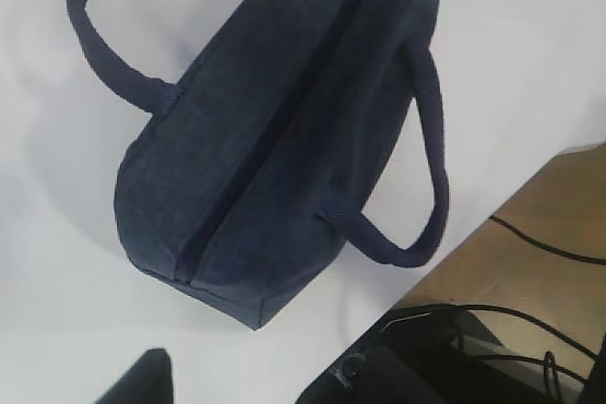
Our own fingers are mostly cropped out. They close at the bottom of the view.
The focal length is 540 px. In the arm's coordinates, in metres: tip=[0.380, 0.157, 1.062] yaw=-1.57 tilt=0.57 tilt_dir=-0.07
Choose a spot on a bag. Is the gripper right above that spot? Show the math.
Bag: pixel (268, 153)
Where the gripper would land: (244, 367)
Gap right in the image ≈ 0.008 m
Gap up in the image ≈ 0.115 m
Image right, in the arm's axes = (cos(yaw), sin(yaw)) = (cos(-1.57), sin(-1.57)) = (0.001, -1.000)
Image up, in the arm's axes = (-sin(yaw), cos(yaw)) = (1.000, 0.001)
Move = gap right × image right + gap up × image up = 0.008 × (0.001, -1.000) + 0.115 × (1.000, 0.001) = (0.115, -0.008) m
Target = tip + move = (0.380, 0.157) + (0.115, -0.008) = (0.495, 0.149) m
Length of the move = √(0.115² + (-0.008)²) = 0.115 m
Lined up (within 0.02 m)? 0.115 ≥ 0.02, so no
